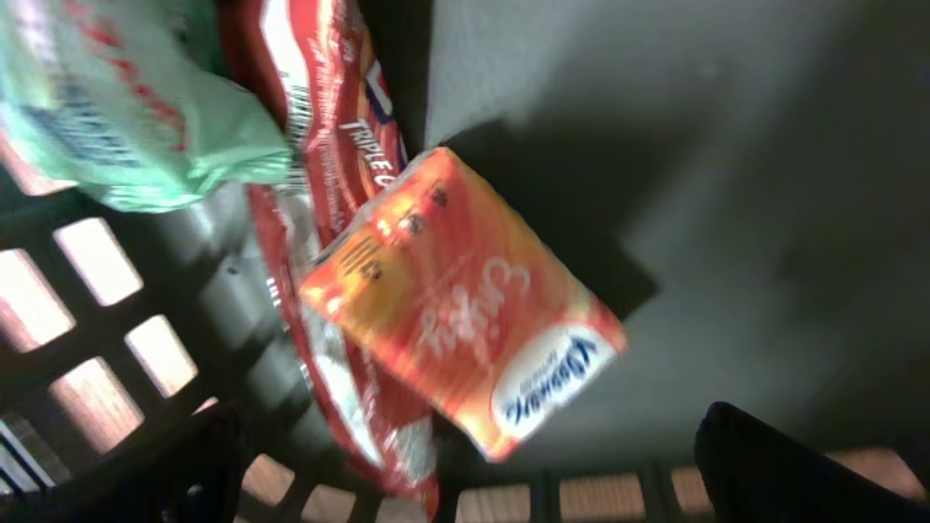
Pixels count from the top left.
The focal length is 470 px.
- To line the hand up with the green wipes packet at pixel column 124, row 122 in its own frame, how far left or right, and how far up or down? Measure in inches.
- Left 2.8 in / up 2.2 in.
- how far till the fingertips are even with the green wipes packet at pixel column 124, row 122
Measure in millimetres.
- 31 mm.
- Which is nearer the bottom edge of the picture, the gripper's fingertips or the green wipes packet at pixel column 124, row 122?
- The gripper's fingertips.
